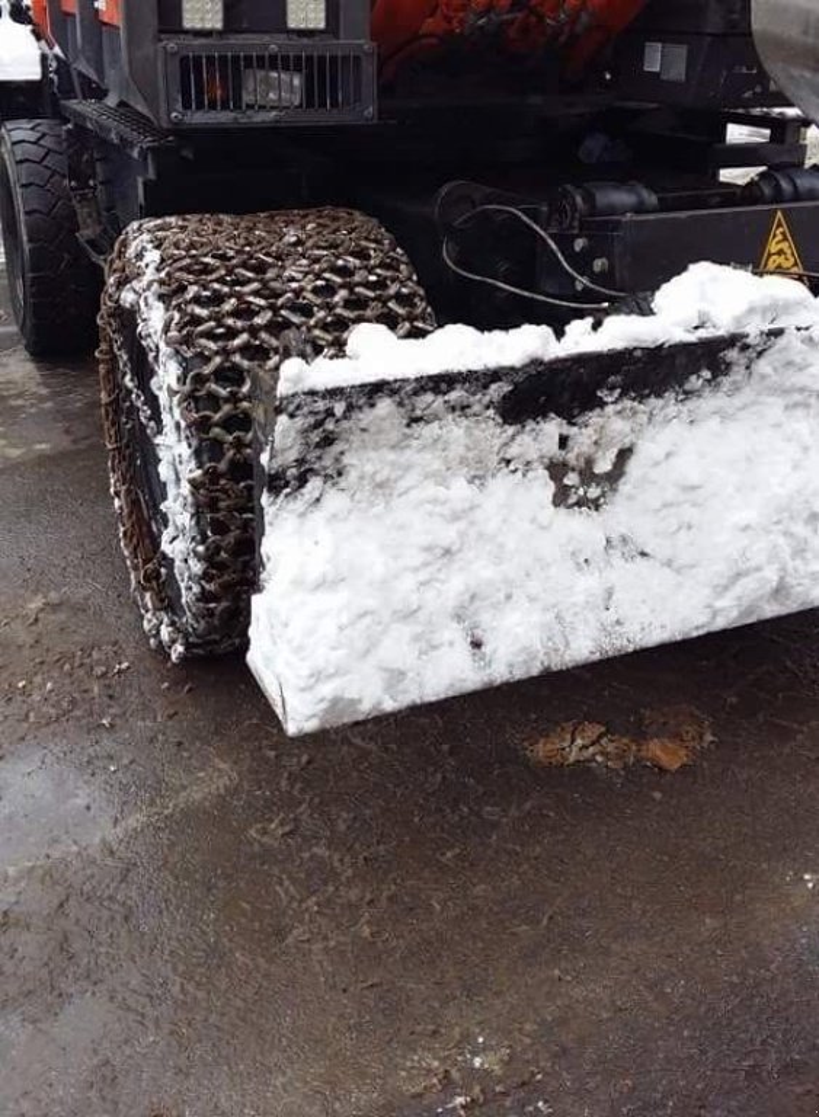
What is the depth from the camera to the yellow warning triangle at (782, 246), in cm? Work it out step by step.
Opposite edges: (778, 209), (800, 274)
Real size across the line of sight ≈ 19.8 cm
Size in the image = sqrt((800 - 778)^2 + (274 - 209)^2) = 69 px
Focal length ≈ 1230 px
Distance = focal length * real size / size in the image = 1230 * 19.8 / 69 = 353.0 cm
